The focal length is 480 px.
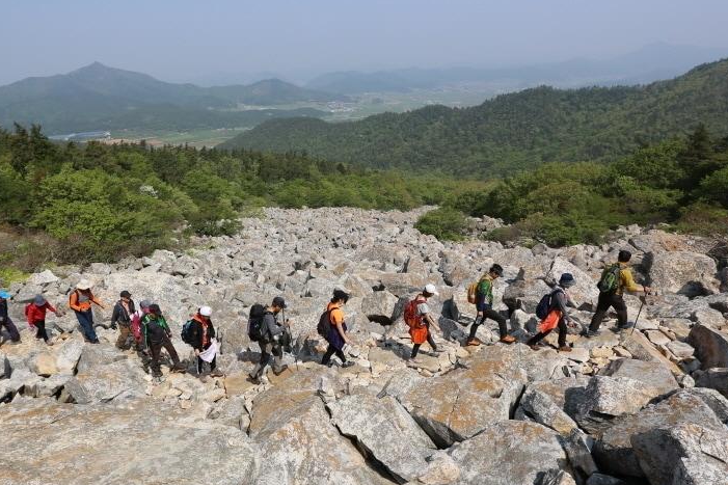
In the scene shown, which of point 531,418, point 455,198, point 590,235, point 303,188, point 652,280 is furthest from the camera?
point 303,188

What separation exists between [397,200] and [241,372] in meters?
50.9

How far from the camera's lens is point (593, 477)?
529 centimetres

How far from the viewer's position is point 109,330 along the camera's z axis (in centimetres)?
975

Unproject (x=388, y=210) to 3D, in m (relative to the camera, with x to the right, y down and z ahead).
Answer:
(2.51, -3.47, 53.08)

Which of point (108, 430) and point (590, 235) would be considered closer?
point (108, 430)

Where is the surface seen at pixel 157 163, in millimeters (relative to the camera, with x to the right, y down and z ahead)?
(-19821, -7540, 44574)

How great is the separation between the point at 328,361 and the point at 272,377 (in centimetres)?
104

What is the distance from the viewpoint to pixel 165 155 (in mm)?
48084

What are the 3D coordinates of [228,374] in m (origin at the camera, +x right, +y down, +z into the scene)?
(-2.36, 2.29, 8.23)

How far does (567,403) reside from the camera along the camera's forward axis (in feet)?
22.5

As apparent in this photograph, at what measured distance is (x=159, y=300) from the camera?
1096 centimetres

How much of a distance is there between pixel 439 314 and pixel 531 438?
5.15 m

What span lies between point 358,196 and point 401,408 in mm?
47806

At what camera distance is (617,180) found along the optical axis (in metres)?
31.6

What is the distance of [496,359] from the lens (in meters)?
7.67

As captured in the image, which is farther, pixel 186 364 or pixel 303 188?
pixel 303 188

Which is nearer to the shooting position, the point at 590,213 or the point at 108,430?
the point at 108,430

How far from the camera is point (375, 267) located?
16.4 metres

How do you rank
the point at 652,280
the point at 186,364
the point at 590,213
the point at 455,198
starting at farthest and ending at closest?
1. the point at 455,198
2. the point at 590,213
3. the point at 652,280
4. the point at 186,364

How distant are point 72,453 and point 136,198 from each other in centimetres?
2074

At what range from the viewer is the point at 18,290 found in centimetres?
1239

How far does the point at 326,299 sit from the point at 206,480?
6.90 m
